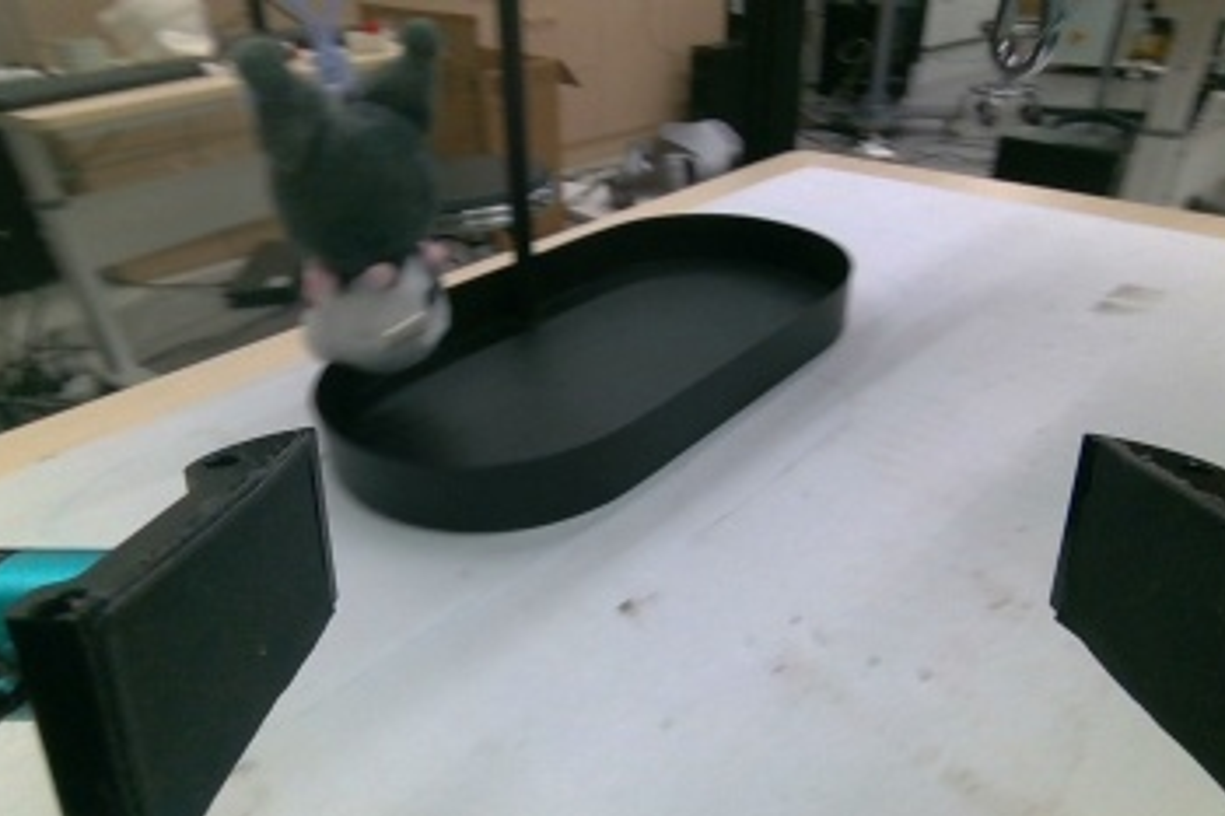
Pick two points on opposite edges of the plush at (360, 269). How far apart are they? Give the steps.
Actual size ≈ 10.2 cm
Opposite edges: (342, 93), (371, 368)
Size in the image = √((371 − 342)² + (368 − 93)²) = 277 px
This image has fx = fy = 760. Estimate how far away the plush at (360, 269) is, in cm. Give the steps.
Depth = focal length × actual size / size in the image = 760 × 10.2 / 277 = 28.0 cm
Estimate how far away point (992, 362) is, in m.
0.361
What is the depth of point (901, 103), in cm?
357.2
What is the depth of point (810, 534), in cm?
26.5
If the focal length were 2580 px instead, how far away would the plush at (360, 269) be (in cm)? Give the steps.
Depth = focal length × actual size / size in the image = 2580 × 10.2 / 277 = 95.0 cm
